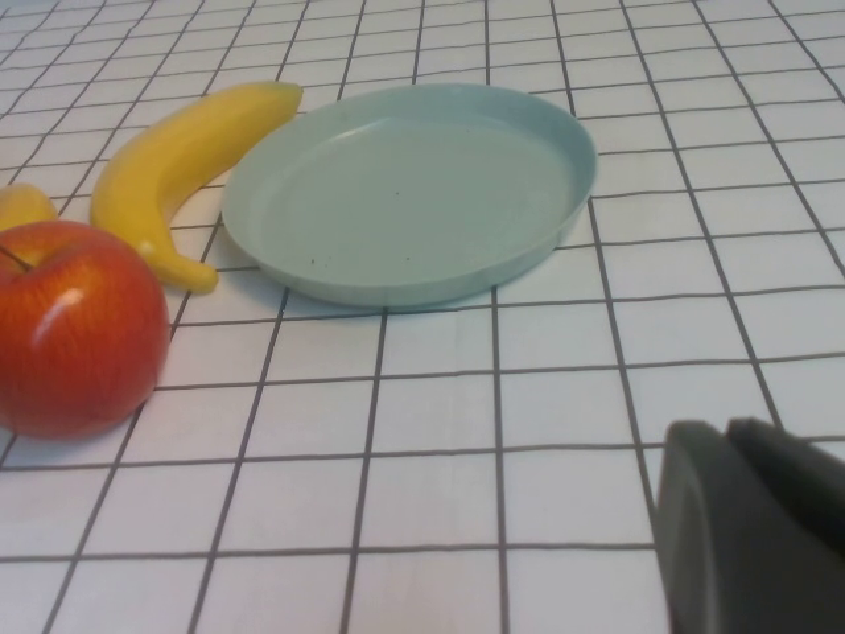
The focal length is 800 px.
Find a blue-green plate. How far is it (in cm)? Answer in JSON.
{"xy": [409, 198], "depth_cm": 40.9}
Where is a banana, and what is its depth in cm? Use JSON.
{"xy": [172, 164], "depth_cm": 41.5}
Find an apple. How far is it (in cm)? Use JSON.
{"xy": [73, 330], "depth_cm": 28.2}
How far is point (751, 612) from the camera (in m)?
0.069
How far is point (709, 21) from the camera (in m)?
0.526
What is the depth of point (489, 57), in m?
0.528
